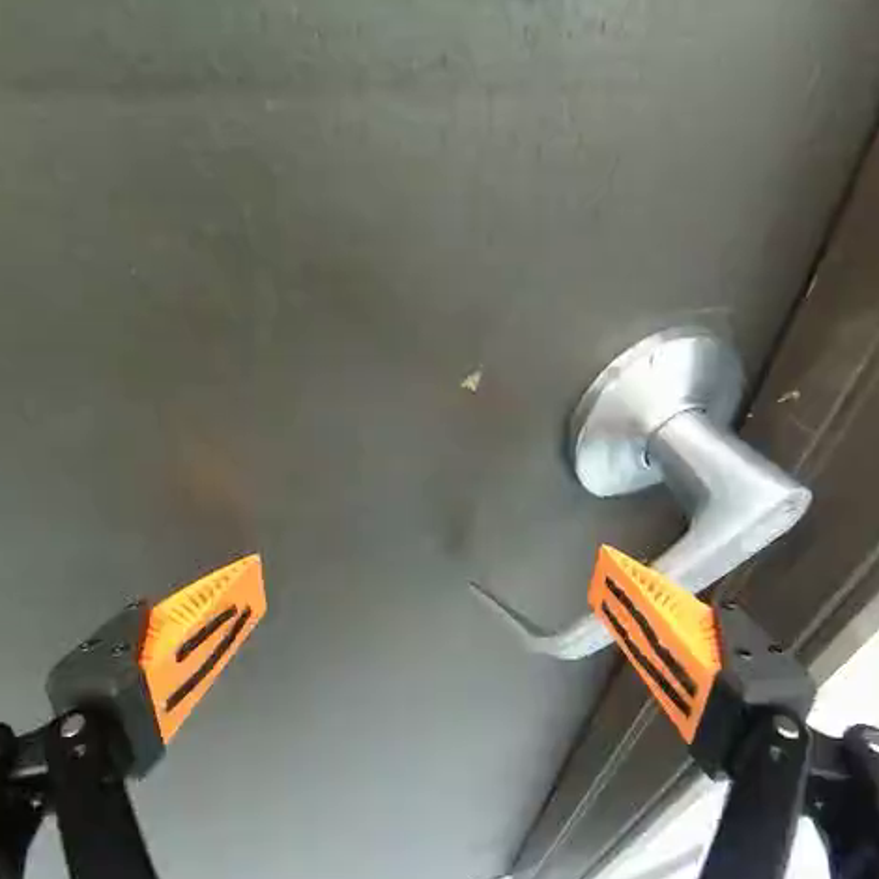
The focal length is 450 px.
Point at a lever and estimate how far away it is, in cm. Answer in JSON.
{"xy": [651, 421], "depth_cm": 18.7}
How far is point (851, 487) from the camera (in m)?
0.189
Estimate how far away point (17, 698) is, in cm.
19.3
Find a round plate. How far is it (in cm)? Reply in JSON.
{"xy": [683, 369], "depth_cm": 18.3}
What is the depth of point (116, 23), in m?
0.092
